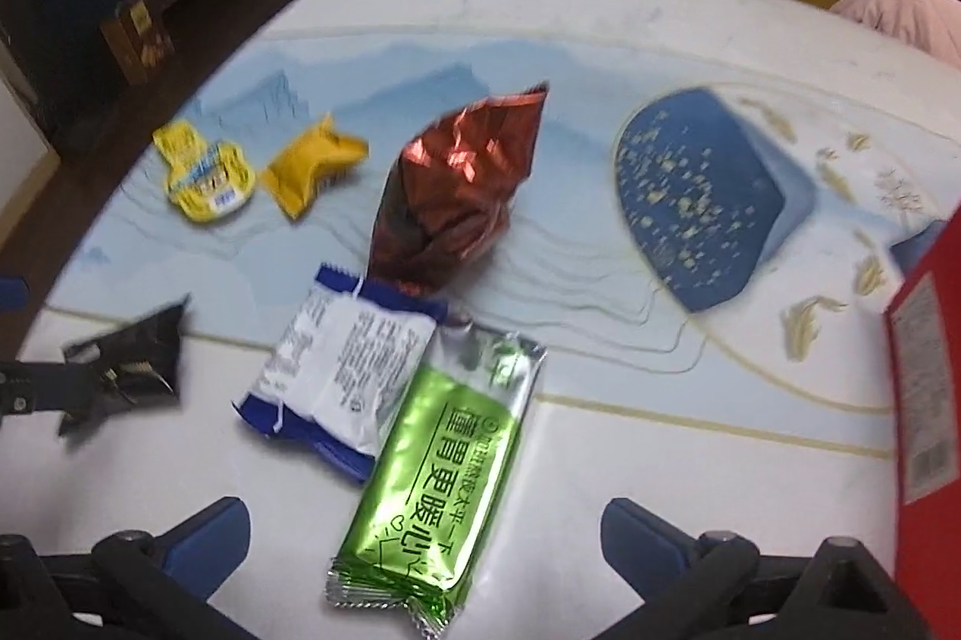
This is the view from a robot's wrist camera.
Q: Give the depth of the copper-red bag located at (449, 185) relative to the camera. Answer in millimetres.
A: The camera is separated from the copper-red bag located at (449, 185) by 204 millimetres.
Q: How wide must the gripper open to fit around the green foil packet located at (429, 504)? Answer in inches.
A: The width across the green foil packet located at (429, 504) works out to 1.7 inches.
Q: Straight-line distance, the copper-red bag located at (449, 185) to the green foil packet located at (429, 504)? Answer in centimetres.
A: The estimated distance from the green foil packet located at (429, 504) to the copper-red bag located at (449, 185) is 11.6 centimetres.
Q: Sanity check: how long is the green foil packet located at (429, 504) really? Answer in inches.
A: The estimated length of the green foil packet located at (429, 504) is 4.3 inches.
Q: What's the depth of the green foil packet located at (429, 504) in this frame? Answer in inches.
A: The green foil packet located at (429, 504) is at a depth of 7.4 inches.
